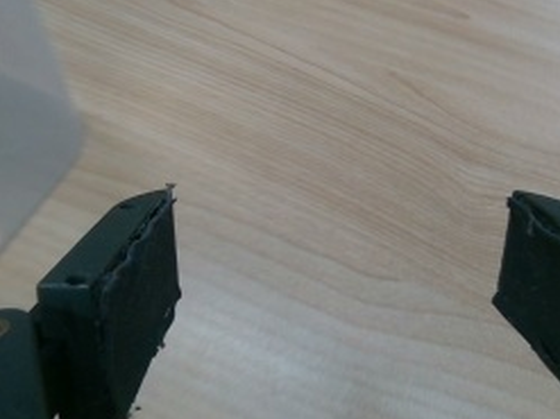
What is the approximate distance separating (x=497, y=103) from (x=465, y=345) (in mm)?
111

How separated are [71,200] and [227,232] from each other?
0.060 m

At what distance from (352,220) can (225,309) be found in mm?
57

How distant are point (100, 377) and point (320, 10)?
0.213 m

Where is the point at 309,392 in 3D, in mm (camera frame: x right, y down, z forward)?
(9, 57, 155)

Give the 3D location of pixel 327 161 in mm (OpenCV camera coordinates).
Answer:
(19, -19, 197)

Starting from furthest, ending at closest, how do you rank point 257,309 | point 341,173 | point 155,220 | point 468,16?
point 468,16 > point 341,173 > point 257,309 > point 155,220

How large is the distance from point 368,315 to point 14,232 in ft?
0.413

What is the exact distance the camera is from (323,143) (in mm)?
201

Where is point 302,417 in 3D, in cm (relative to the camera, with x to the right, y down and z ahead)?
(0.7, 6.3, 15.2)

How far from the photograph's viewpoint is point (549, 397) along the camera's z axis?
6.18 inches

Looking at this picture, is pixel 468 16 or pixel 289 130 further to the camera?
pixel 468 16

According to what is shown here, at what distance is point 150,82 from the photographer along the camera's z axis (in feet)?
0.701

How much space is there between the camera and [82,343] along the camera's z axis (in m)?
0.068

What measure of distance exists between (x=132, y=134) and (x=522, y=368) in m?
0.167

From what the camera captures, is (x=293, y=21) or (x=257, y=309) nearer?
(x=257, y=309)

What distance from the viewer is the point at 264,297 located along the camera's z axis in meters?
0.170

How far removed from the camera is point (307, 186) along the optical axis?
0.626ft

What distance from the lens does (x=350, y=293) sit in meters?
0.171

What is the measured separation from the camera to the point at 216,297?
169 mm

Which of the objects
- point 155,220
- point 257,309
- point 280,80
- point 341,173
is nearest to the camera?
point 155,220

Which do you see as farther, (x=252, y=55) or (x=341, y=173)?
(x=252, y=55)

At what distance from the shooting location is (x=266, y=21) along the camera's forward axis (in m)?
0.234
